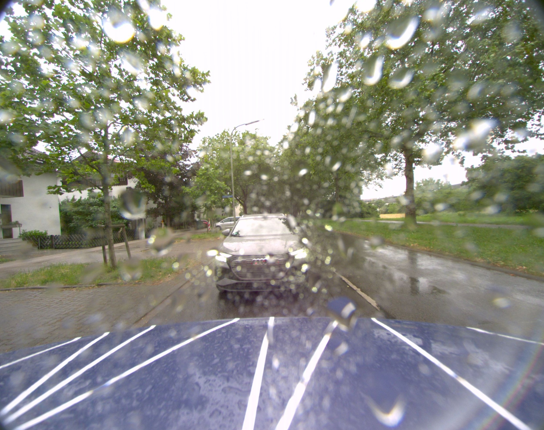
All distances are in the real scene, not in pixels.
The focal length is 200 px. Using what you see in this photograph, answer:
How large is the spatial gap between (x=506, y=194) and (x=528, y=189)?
4.99 ft

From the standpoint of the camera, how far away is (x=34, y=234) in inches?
488

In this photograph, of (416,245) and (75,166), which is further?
(416,245)

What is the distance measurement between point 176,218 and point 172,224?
36.7 inches

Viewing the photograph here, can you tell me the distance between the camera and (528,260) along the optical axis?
17.0 feet

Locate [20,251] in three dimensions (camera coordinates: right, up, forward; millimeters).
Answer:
(-14032, -2016, 11012)

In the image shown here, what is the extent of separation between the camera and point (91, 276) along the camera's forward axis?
5.37 meters

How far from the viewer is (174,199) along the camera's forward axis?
25.4m

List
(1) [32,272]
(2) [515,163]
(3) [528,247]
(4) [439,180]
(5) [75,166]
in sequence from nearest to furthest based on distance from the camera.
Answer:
1. (5) [75,166]
2. (3) [528,247]
3. (1) [32,272]
4. (2) [515,163]
5. (4) [439,180]

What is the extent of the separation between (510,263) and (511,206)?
2667 cm

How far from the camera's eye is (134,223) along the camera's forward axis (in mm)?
23077

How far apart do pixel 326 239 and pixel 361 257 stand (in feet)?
18.5

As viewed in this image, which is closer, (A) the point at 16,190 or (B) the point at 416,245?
(B) the point at 416,245

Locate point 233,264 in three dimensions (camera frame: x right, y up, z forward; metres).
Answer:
(-0.67, -0.86, 3.38)

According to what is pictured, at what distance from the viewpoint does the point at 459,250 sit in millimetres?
6935

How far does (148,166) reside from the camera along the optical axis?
6212 millimetres

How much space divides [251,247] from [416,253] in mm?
6926

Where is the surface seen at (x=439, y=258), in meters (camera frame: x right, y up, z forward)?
(5.62, -1.45, 6.61)

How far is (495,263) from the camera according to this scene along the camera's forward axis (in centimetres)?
527

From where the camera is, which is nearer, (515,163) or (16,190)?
(16,190)

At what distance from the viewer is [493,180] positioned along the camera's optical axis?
24116 millimetres

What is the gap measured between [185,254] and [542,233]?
1504 centimetres

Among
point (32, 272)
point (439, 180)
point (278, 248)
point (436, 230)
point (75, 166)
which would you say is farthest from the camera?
point (439, 180)
